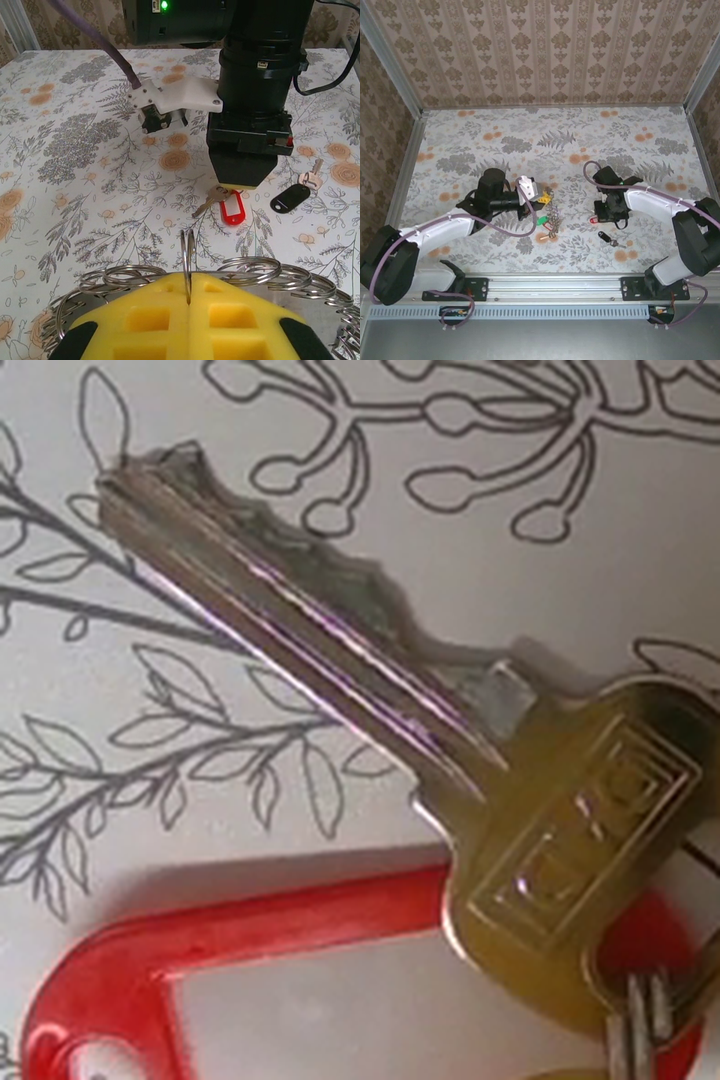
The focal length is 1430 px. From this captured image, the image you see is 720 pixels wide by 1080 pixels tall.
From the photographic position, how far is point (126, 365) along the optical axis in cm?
9.4

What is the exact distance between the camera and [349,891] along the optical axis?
105 mm

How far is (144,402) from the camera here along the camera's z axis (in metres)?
0.095

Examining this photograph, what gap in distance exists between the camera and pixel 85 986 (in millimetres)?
113

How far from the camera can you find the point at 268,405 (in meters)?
0.093

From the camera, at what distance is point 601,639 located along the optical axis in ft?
0.305

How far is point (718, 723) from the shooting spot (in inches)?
3.65

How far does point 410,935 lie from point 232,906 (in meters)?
0.013

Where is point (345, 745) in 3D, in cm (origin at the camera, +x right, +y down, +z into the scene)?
(-0.1, 0.2, 10.1)

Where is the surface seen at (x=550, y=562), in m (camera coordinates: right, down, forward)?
(0.012, -0.010, 0.092)

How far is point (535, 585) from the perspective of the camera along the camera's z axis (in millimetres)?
93

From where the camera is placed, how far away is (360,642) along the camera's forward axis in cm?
9.8

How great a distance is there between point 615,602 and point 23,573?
40 mm

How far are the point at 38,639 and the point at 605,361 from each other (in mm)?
44

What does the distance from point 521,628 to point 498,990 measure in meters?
0.028

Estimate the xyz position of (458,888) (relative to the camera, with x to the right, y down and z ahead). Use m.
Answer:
(0.007, 0.012, 0.101)
